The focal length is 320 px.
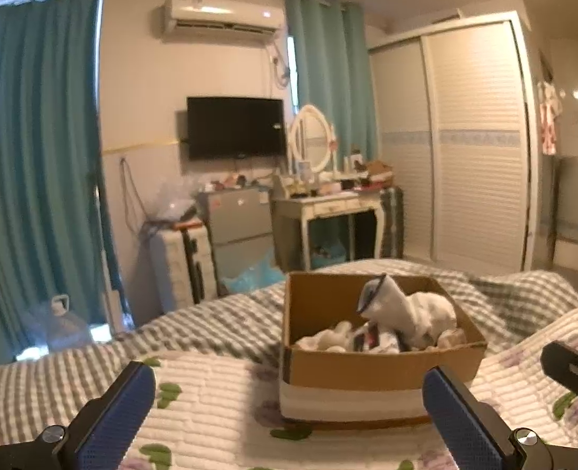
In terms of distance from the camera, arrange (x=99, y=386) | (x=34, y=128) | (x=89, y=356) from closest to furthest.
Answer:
1. (x=99, y=386)
2. (x=89, y=356)
3. (x=34, y=128)

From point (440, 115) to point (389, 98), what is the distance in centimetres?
56.4

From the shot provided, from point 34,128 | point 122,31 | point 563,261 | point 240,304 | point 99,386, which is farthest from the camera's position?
point 563,261

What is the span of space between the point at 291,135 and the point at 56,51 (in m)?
1.794

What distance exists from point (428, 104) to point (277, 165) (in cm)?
131.6

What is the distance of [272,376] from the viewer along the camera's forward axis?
0.385m

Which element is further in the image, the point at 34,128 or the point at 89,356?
the point at 34,128

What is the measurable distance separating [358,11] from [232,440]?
131.35 inches

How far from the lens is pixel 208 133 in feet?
6.546

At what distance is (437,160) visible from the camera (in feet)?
7.638

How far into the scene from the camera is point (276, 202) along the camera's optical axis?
2210 millimetres

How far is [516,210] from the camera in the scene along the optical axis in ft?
6.030

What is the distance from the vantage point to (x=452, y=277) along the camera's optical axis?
60.1 cm

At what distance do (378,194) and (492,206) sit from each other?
2.845 feet

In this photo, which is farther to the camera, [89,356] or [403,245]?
[403,245]

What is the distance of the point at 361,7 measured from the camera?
2.524 meters

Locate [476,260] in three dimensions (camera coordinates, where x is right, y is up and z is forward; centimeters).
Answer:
(142.5, -15.5, 217.1)

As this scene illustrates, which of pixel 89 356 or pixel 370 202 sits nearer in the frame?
pixel 89 356

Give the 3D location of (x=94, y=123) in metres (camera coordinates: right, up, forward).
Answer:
(-1.194, 0.729, 1.685)

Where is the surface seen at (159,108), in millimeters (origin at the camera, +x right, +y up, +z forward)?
(-818, 835, 1864)

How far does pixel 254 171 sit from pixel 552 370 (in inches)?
88.34

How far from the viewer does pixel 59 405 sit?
0.280m

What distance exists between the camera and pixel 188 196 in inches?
71.43
